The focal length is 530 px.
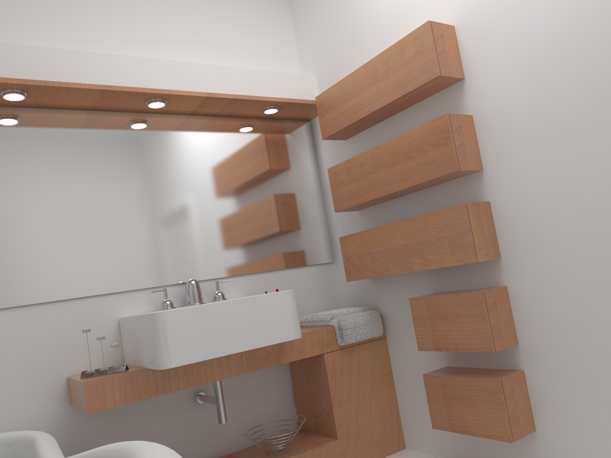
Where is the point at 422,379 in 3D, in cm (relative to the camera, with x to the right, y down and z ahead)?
(59, 75, 265)

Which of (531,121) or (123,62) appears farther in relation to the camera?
(123,62)

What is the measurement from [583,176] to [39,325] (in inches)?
89.2

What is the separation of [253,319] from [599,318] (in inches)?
52.0

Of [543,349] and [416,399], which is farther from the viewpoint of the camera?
[416,399]

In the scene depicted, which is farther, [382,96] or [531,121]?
[382,96]

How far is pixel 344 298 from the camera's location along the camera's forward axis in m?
3.13

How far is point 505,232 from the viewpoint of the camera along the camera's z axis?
7.21 ft

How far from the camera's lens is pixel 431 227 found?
2.31 metres

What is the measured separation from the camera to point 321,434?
106 inches

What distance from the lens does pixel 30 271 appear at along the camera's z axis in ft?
7.52

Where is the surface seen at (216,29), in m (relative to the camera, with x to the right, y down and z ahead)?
(-0.51, -1.14, 3.03)

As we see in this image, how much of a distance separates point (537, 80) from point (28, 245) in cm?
221

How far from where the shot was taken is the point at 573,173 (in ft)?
6.37

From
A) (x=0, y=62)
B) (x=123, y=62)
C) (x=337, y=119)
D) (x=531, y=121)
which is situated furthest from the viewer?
(x=337, y=119)

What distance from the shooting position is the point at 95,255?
8.03 feet

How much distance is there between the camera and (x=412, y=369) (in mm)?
2705

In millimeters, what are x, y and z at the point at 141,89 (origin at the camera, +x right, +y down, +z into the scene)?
(-756, -644, 2434)

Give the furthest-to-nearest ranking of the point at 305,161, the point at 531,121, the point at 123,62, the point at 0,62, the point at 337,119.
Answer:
the point at 305,161 → the point at 337,119 → the point at 123,62 → the point at 0,62 → the point at 531,121

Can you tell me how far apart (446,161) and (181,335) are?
129 cm

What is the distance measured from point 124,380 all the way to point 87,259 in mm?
636

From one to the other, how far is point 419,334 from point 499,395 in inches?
17.6

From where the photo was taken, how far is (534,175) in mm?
2066
